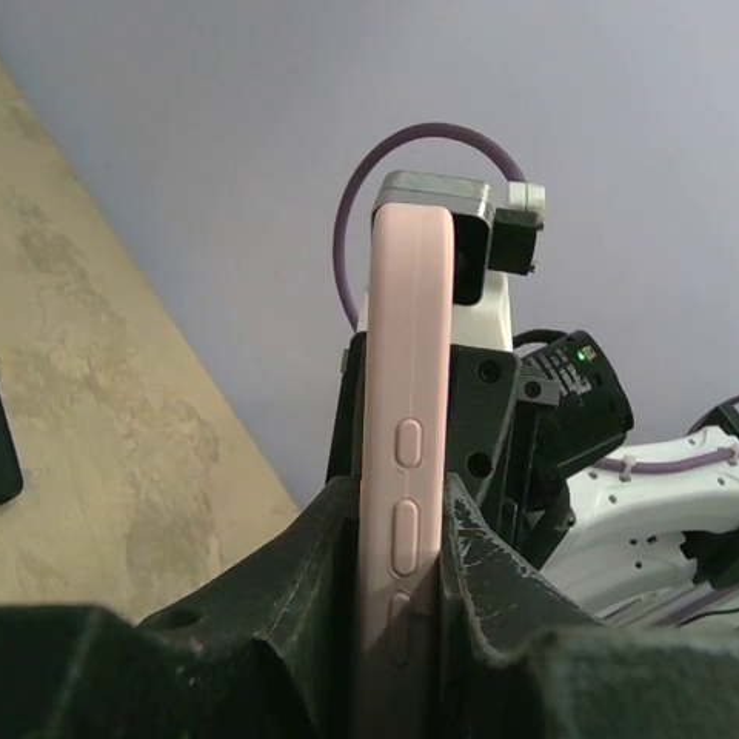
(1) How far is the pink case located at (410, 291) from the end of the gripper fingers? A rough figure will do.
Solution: 6 centimeters
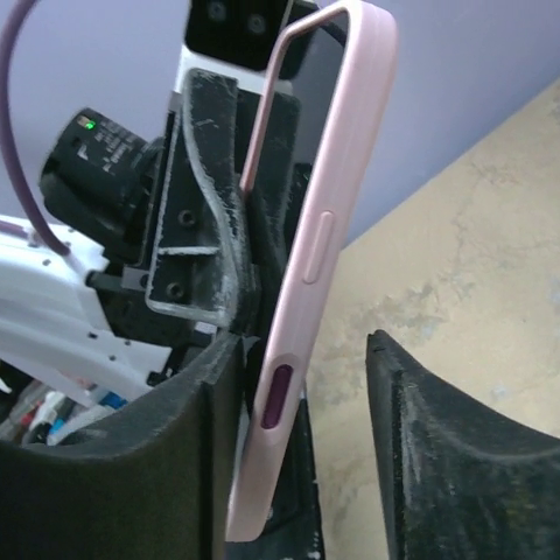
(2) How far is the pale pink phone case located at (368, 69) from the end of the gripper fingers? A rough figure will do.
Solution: 8 centimeters
